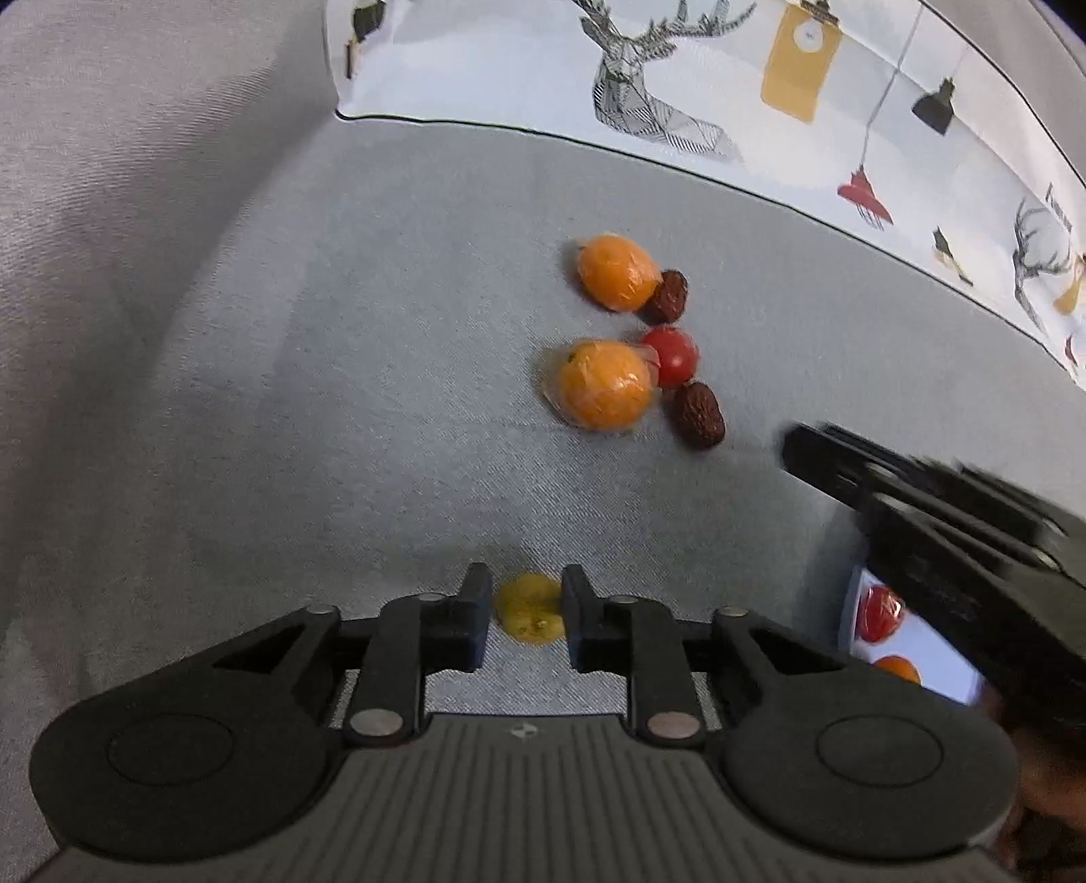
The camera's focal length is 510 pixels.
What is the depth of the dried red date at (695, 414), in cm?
23.7
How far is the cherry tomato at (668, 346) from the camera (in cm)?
23.5
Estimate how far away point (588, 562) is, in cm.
20.4
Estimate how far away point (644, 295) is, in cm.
23.6
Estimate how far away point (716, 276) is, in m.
0.28
